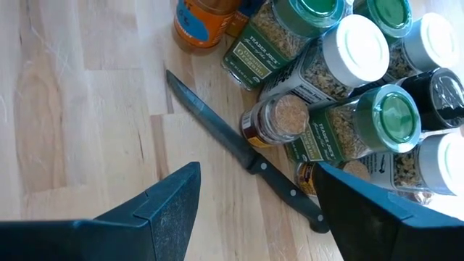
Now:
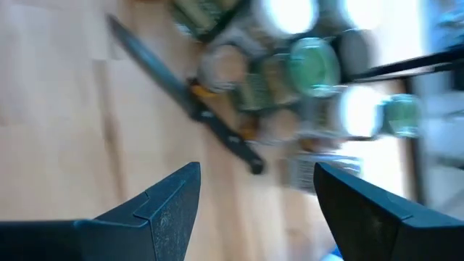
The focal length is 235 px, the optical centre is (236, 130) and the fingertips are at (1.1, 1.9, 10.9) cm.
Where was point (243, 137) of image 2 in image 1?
[302, 190]
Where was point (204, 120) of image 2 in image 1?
[258, 172]
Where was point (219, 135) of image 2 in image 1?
[274, 188]
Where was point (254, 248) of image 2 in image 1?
out of view
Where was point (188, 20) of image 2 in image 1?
[244, 70]
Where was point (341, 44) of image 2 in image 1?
[421, 89]
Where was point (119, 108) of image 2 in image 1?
[174, 162]
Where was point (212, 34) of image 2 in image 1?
[268, 82]
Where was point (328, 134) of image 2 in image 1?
[410, 188]
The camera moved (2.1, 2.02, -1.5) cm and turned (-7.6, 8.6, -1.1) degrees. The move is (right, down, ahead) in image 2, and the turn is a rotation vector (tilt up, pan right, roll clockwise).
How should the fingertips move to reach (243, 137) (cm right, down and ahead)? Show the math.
Match in image 1: (302, 190)
Lens distortion: small
Without the rotation = (302, 190) rotated by (7.6, -8.6, 1.1) degrees = (263, 157)
Shift in x = 263 - 243 = 20 px
Pixels from centre = 263 - 236 = 27 px
Depth = (focal length * move right - pixels from centre * move ahead) / shift = (235 * 2.1 - 27 * (-1.5)) / 20 = (493.5 - (-40.5)) / 20 = 534 / 20 = 26.7 cm
Right of the camera = (x - centre x) * depth / focal length = (243 - 236) * 26.7 / 235 = 0.8 cm
Down from the camera = (y - centre y) * depth / focal length = (137 - 130) * 26.7 / 235 = 0.8 cm
From the fingertips = (right, down, depth) - fingertips = (0.8, 0.8, 26.7) - (1.1, 1.9, 10.9) = (-0.3, -1.1, 15.8) cm
If I closed now, would that point be between the fingertips? no
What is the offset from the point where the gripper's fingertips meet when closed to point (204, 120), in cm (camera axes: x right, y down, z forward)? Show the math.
Match in image 1: (258, 172)
Lens distortion: small
Without the rotation = (258, 172) rotated by (7.6, -8.6, 1.1) degrees = (222, 140)
Shift in y = 140 - 120 = 20 px
Pixels from centre = 140 - 130 = 10 px
Depth = (focal length * move down - pixels from centre * move ahead) / shift = (235 * 2.02 - 10 * (-1.5)) / 20 = (474.7 - (-15)) / 20 = 489.7 / 20 = 24.5 cm
Right of the camera = (x - centre x) * depth / focal length = (204 - 236) * 24.5 / 235 = -3.3 cm
Down from the camera = (y - centre y) * depth / focal length = (120 - 130) * 24.5 / 235 = -1.0 cm
From the fingertips = (right, down, depth) - fingertips = (-3.3, -1.0, 24.5) - (1.1, 1.9, 10.9) = (-4.4, -2.9, 13.6) cm
If I closed now, would that point be between the fingertips? no
